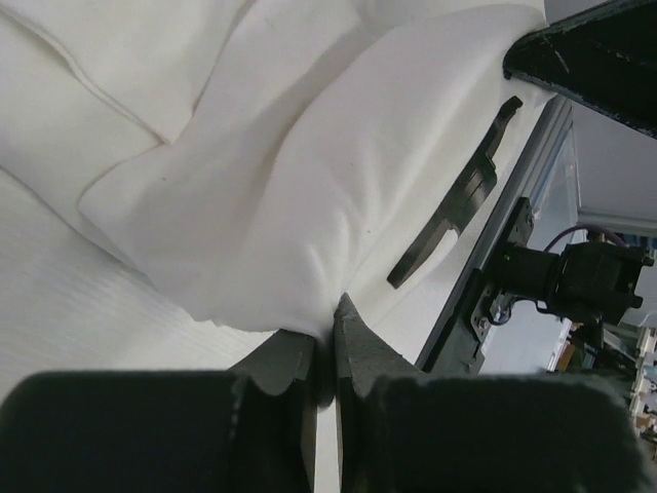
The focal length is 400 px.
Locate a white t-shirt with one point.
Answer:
(277, 195)

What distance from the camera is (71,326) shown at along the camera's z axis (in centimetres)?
17.4

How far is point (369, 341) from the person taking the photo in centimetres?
9.6

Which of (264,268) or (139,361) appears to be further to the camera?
(139,361)

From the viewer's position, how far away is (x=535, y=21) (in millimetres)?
196

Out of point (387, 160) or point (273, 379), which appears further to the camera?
point (387, 160)

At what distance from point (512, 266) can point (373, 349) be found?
1.504 feet

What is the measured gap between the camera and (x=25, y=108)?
0.485ft

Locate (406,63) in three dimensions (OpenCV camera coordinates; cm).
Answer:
(3.2, -8.0, 16.9)

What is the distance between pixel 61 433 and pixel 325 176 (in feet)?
0.370

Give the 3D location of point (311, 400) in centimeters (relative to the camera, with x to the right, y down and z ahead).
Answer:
(-0.4, 3.1, 8.6)

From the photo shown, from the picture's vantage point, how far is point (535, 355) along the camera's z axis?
75.8 cm

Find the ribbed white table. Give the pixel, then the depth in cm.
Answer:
[62, 318], 17.0 cm

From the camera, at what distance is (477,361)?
53.2 cm

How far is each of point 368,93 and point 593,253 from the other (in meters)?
0.398

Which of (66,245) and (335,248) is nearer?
(335,248)

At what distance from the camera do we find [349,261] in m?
0.125

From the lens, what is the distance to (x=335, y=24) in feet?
0.739

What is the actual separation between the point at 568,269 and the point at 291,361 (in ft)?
1.497
